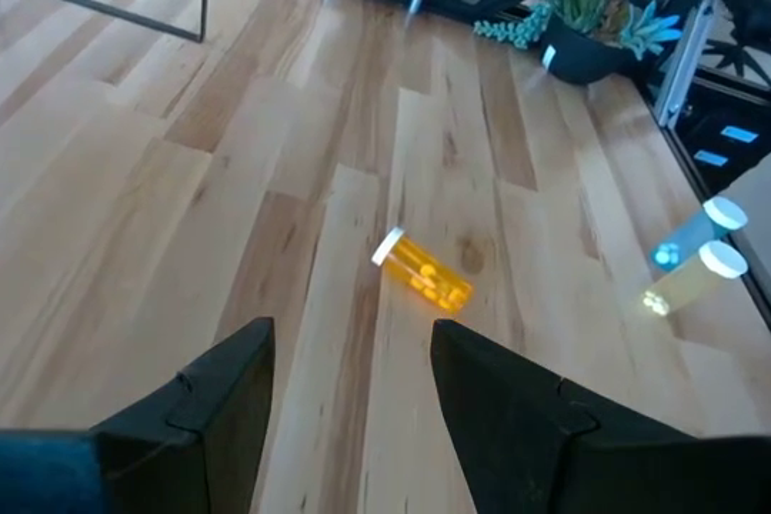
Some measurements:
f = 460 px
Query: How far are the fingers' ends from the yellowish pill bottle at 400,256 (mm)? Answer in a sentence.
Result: The gap from the gripper tips to the yellowish pill bottle at 400,256 is around 196 mm.
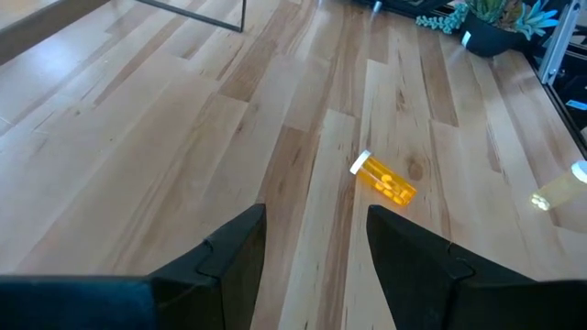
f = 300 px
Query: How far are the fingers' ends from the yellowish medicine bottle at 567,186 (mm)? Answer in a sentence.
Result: The gap from the gripper tips to the yellowish medicine bottle at 567,186 is around 326 mm.
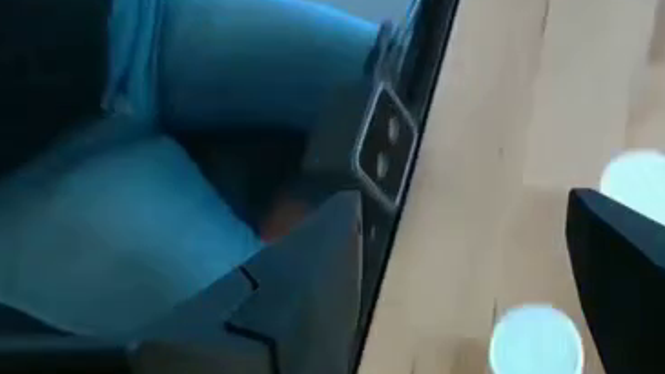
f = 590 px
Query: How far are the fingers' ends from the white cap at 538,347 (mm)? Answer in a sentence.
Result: The gap from the gripper tips to the white cap at 538,347 is around 77 mm.
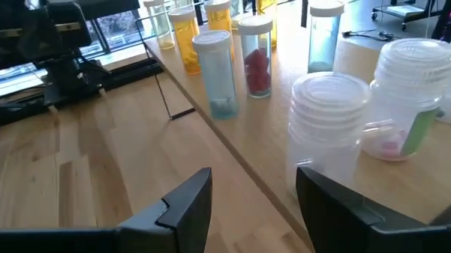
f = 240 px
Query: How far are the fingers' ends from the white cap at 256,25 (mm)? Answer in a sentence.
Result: The gap from the gripper tips to the white cap at 256,25 is around 113 mm.
